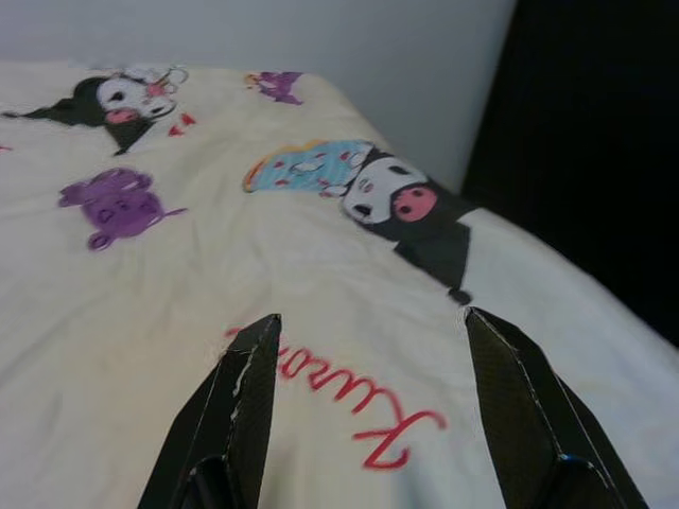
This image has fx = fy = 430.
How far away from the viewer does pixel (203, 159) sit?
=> 50.4 cm
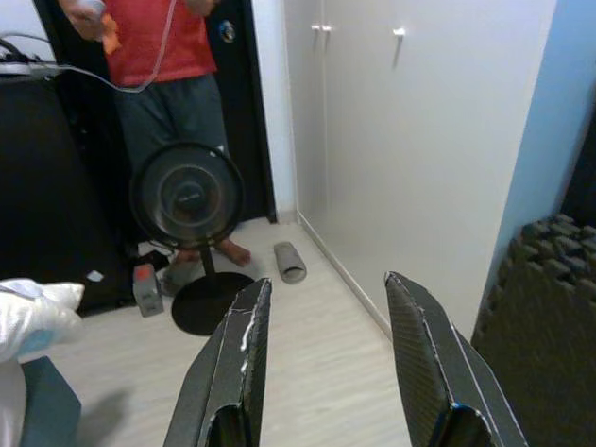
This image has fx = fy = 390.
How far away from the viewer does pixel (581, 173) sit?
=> 65.5 cm
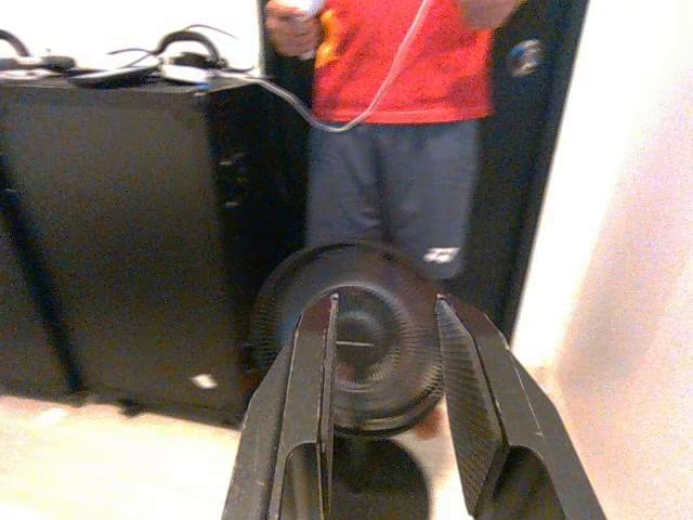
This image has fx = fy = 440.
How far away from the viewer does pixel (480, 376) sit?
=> 8.0 cm
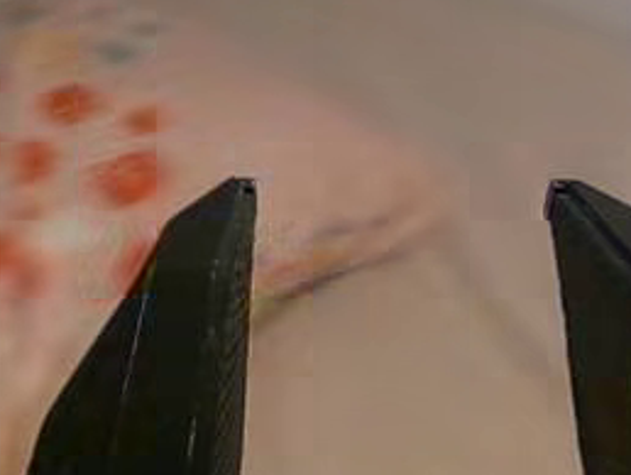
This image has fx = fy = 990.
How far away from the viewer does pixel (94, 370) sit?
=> 8.1 cm
